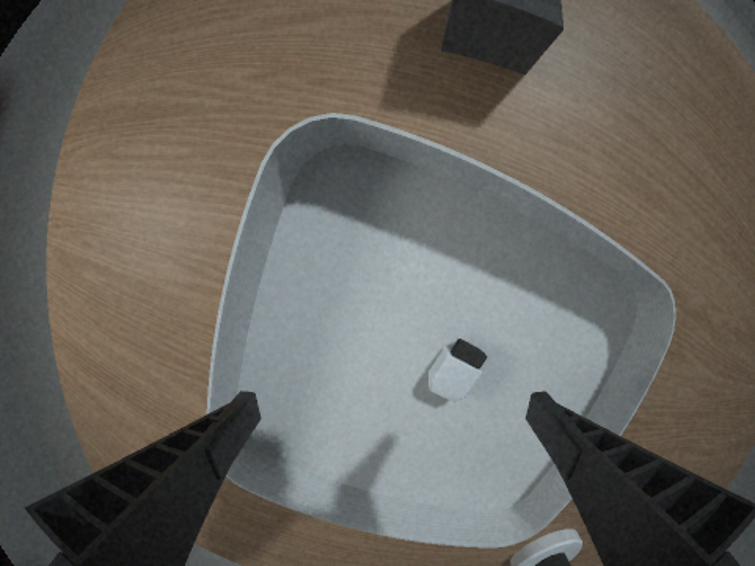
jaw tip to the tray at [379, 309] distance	8 cm
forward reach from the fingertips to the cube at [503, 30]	5 cm
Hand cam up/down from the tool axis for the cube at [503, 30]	up
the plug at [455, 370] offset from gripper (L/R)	right: 3 cm
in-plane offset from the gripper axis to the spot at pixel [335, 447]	left: 4 cm, down: 9 cm
